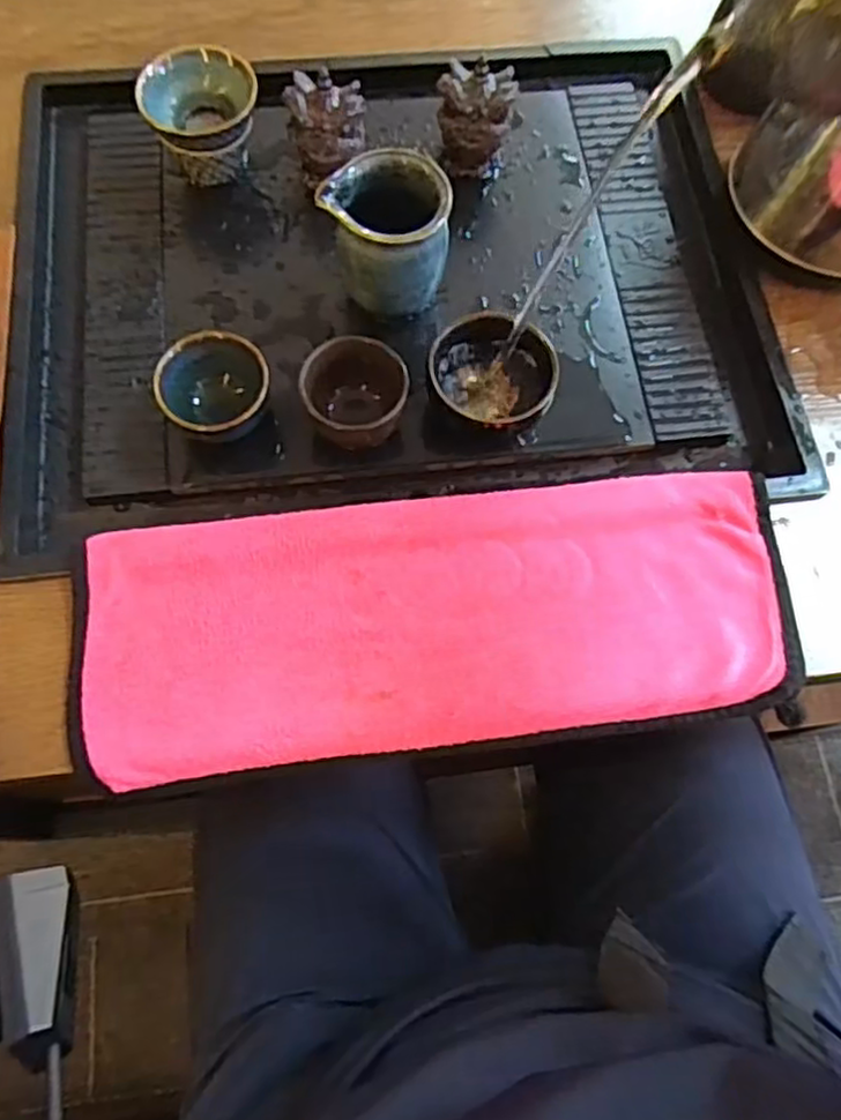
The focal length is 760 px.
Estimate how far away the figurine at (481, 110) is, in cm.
51.3
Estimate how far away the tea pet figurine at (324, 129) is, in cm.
49.9
